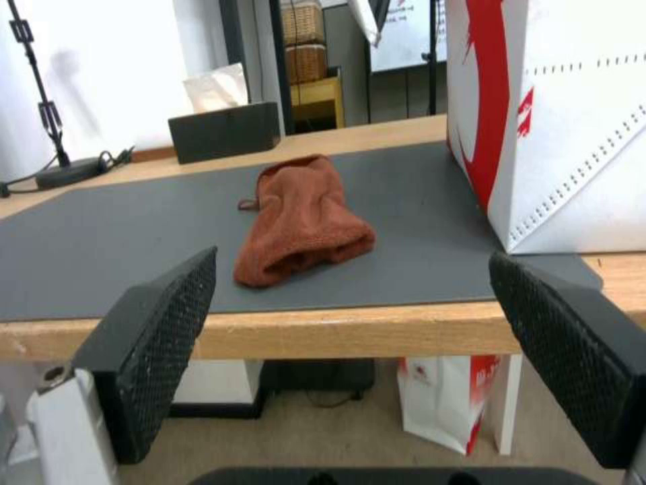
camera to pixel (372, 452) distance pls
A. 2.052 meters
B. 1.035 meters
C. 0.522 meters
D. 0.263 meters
B
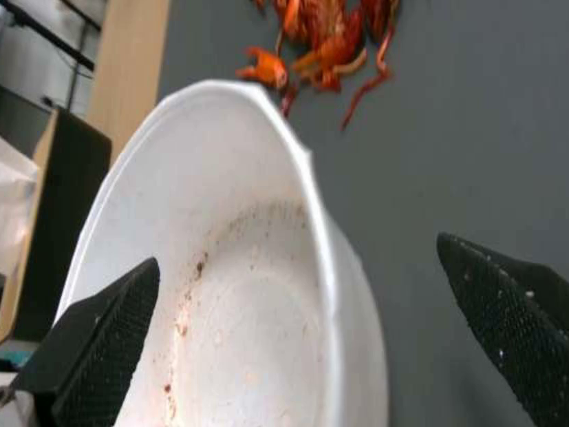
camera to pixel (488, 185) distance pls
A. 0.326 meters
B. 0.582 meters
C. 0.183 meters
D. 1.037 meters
C
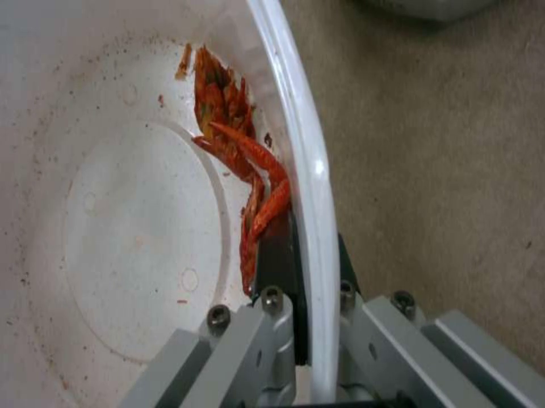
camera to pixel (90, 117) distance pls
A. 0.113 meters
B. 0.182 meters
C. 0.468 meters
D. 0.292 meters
B
